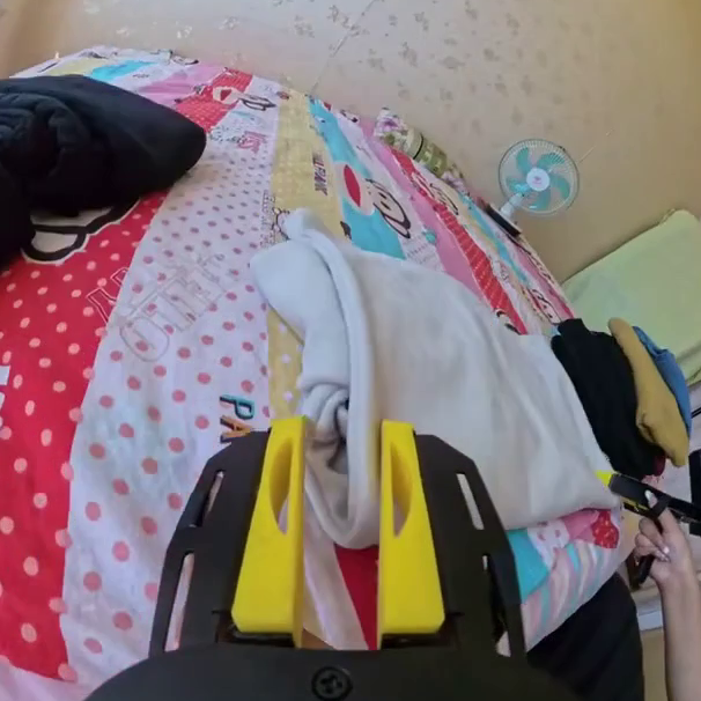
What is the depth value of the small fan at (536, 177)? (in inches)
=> Its depth is about 60.3 inches.
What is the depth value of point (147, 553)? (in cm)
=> Maybe 13.5 centimetres.
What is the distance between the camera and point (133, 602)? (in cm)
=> The camera is 11.3 centimetres from point (133, 602).
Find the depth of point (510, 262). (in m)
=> Approximately 1.238 metres.
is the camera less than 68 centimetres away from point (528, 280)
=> no
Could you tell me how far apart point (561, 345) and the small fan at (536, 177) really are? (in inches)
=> Estimated: 48.0 inches.
